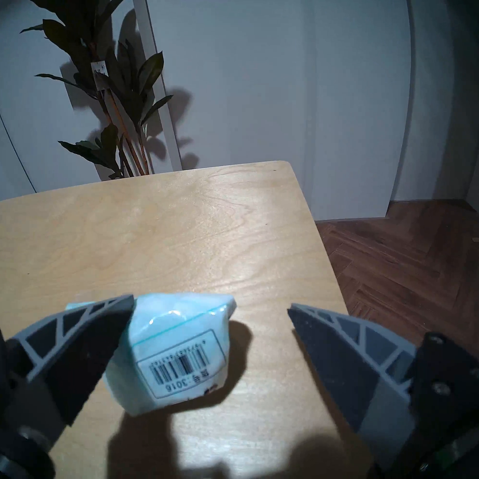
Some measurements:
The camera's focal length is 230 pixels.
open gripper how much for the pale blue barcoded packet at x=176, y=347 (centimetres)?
4.9 centimetres, roughly.
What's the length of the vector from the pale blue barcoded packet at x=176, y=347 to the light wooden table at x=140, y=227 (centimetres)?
Around 18.3 centimetres.
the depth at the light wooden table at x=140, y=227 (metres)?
Close to 0.256 metres.
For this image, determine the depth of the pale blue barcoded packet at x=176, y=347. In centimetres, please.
9.6 centimetres from the camera.
